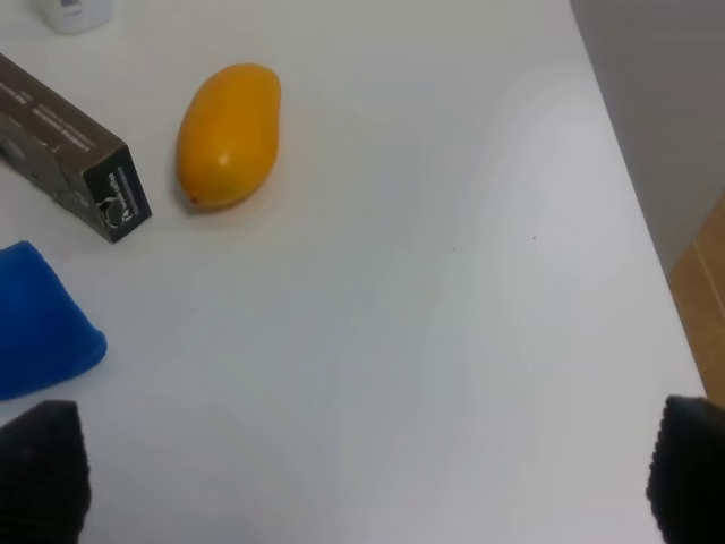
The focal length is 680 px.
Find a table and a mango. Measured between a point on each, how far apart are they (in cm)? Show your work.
Table: pixel (453, 285), depth ≈ 43.9 cm
Mango: pixel (228, 136), depth ≈ 43.9 cm
Difference in the image plane ≈ 17.3 cm
Depth difference = 43.9 − 43.9 = 0.0 cm
Straight-line distance = √(difference in the image plane² + depth difference²) = √(17.3² + 0.0²) = 17.3 cm
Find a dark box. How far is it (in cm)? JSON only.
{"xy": [68, 159], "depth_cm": 40.6}
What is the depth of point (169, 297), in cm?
43.2
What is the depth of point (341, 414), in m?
0.387
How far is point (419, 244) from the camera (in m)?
0.459
